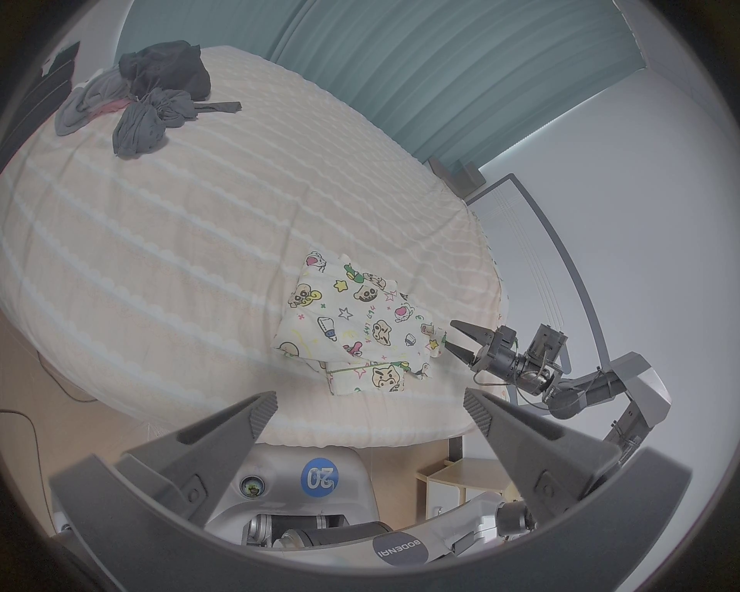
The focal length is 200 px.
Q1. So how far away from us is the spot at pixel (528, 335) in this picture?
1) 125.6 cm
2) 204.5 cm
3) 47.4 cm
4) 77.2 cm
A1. 4

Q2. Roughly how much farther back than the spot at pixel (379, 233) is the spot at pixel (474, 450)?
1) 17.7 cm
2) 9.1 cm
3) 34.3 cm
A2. 3

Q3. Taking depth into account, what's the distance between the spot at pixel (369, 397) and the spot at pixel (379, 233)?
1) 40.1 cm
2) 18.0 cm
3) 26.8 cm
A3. 1

